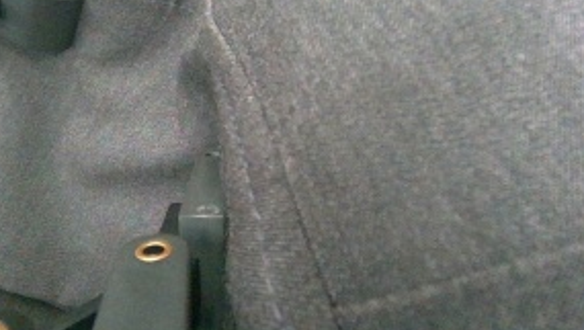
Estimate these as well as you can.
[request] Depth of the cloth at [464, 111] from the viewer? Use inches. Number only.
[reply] 2.5
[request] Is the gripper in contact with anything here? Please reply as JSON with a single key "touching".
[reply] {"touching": "grey stitched fabric"}
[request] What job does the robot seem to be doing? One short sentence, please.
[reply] It seems to be handling a piece of fabric, perhaps a garment.
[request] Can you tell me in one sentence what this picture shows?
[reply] A close, slightly blurry view of grey fabric with stitched seams, with dark gripper parts at the lower left, one of them with a brass-coloured ring.
